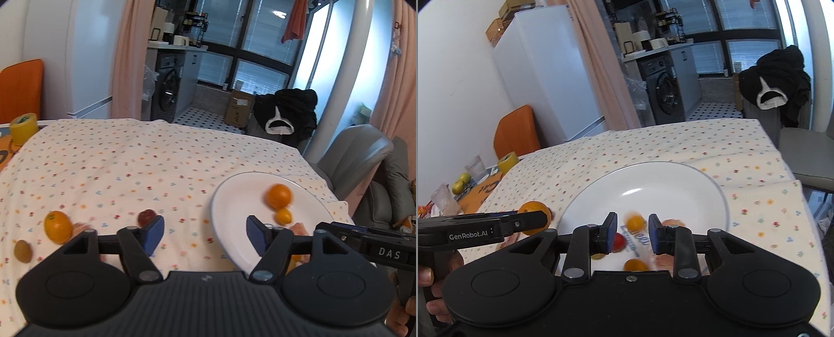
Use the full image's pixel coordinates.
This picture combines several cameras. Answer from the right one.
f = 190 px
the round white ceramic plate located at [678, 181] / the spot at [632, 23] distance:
260cm
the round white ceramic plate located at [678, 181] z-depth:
26cm
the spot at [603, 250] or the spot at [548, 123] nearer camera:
the spot at [603, 250]
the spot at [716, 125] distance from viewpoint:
41cm
